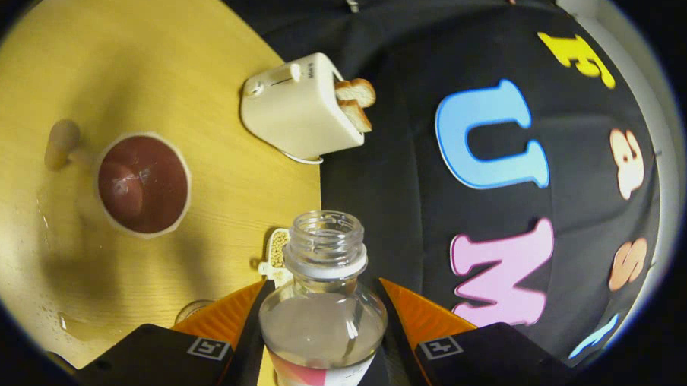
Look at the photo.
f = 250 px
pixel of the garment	no garment visible
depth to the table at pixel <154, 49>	21 centimeters
